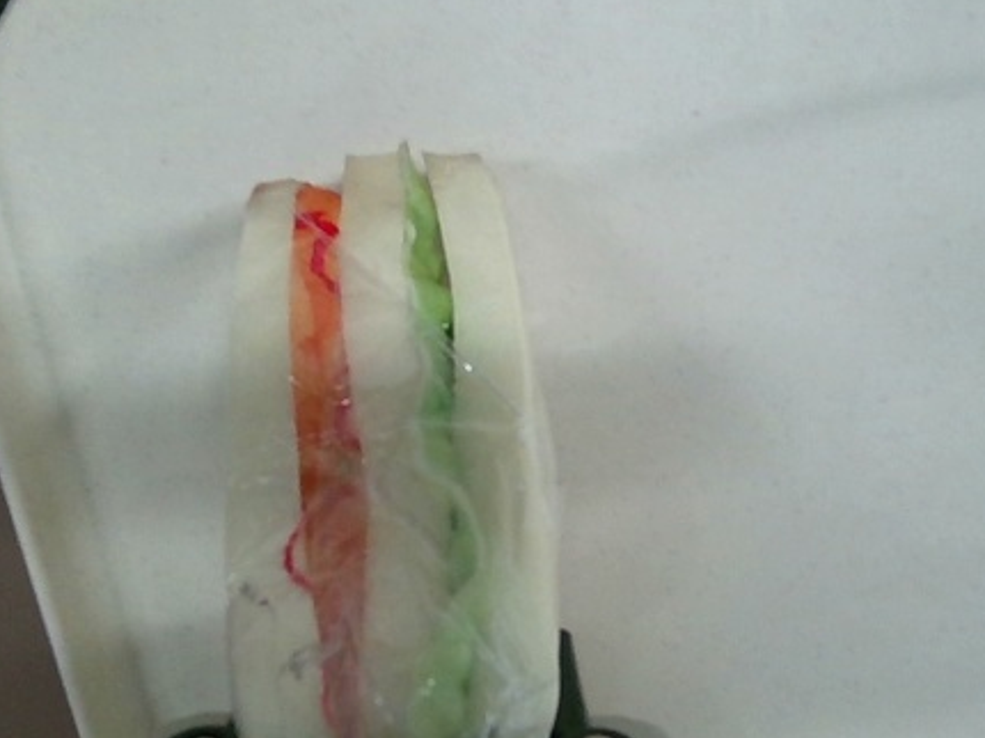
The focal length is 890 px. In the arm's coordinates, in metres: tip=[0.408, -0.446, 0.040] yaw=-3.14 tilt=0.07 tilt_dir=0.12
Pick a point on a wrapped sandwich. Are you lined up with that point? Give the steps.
Wrapped sandwich: pixel (390, 560)
Where the gripper would land: (428, 672)
Gap right in the picture ≈ 0.001 m
Gap up in the picture ≈ 0.039 m
Picture right, in the arm's axes = (cos(yaw), sin(yaw)) = (cos(-3.14), sin(-3.14)) = (-1.000, -0.002)
Picture up, in the arm's axes = (-sin(yaw), cos(yaw)) = (0.002, -1.000)
Move = gap right · picture right + gap up · picture up = 0.001 · (-1.000, -0.002) + 0.039 · (0.002, -1.000) = (-0.001, -0.039) m
Goal = tip + move = (0.408, -0.446) + (-0.001, -0.039) = (0.407, -0.485) m
Distance to move = √((-0.001)² + (-0.039)²) = 0.039 m
Lined up (within 0.02 m)? 0.039 ≥ 0.02, so no
